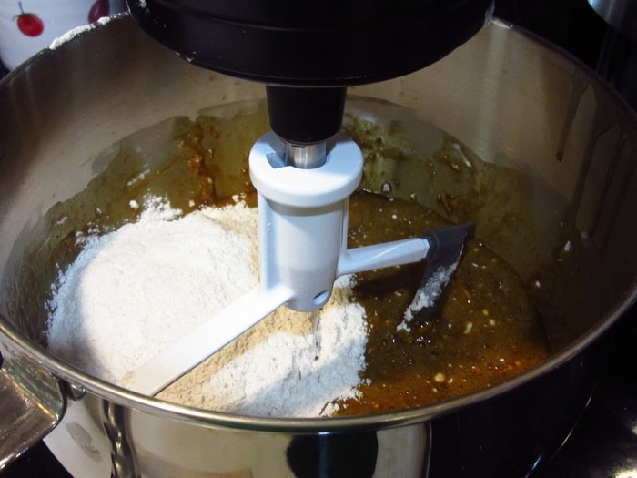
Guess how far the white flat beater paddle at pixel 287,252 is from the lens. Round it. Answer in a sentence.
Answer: The z-distance from the camera to the white flat beater paddle at pixel 287,252 is 39 cm.
